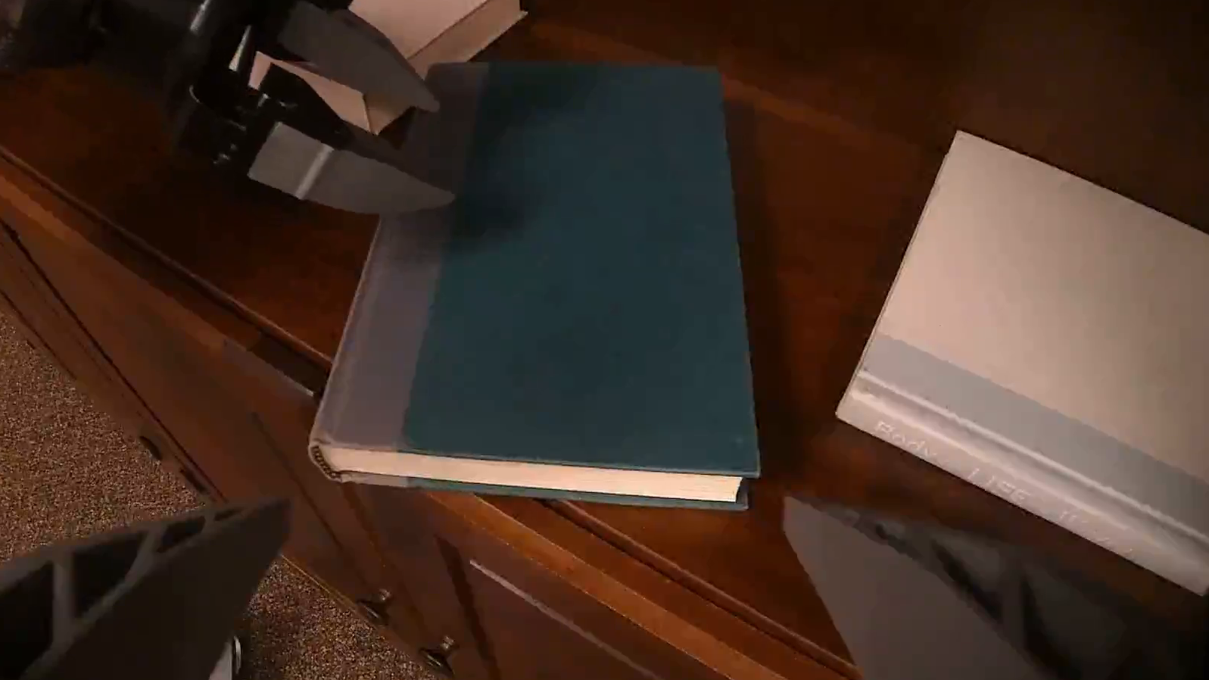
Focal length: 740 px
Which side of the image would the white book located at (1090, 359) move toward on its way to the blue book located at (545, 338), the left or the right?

Left

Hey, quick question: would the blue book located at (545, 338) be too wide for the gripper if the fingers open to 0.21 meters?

Nope

